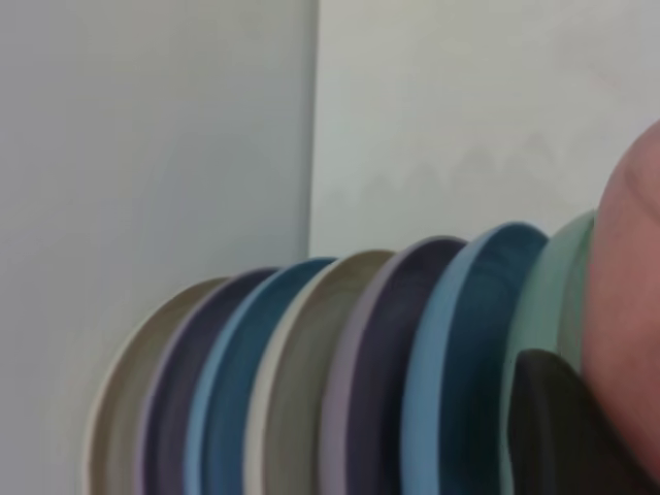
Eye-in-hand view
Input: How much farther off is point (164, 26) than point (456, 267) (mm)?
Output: 167 mm
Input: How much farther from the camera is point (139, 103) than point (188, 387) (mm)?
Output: 103 mm
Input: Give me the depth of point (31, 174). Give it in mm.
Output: 350 mm
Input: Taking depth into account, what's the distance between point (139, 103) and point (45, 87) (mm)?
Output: 61 mm
